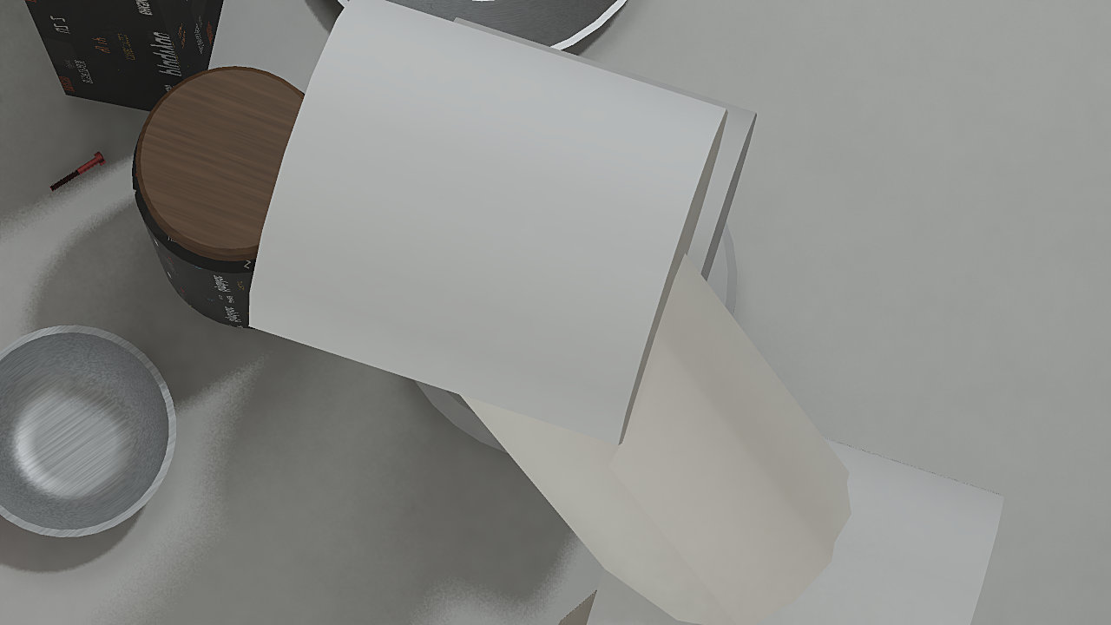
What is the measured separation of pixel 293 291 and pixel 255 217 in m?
0.367

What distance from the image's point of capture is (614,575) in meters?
1.342

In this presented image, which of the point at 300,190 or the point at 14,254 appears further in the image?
the point at 14,254

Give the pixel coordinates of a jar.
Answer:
(213,181)

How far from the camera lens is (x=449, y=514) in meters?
1.708

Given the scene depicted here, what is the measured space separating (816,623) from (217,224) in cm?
36.0

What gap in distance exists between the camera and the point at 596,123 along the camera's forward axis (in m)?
1.226

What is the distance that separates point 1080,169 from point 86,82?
1.350 feet

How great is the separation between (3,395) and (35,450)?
0.086ft

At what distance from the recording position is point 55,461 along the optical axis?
1707 millimetres

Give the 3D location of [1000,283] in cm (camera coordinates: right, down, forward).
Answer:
(18.3, -1.2, 172.8)

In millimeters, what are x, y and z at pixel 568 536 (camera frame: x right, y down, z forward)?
(5, 91, 1706)

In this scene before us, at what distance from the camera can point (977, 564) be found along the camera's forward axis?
1344 mm

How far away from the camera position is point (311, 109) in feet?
3.999

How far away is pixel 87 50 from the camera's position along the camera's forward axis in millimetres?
1661

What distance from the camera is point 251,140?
1.603 metres

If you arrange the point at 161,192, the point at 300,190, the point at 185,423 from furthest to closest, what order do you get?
1. the point at 185,423
2. the point at 161,192
3. the point at 300,190

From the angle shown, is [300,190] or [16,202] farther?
[16,202]
